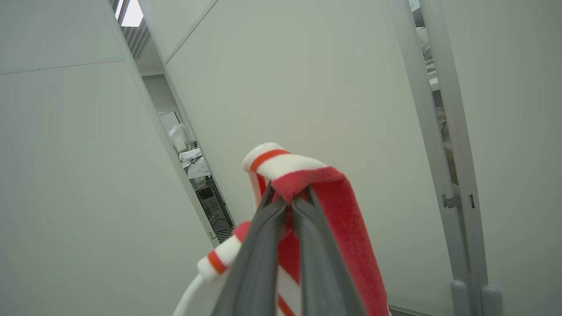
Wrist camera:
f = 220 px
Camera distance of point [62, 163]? 58.7cm
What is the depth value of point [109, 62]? 67.8cm
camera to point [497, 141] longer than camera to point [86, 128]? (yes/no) no
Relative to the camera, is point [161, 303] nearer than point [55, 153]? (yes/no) no
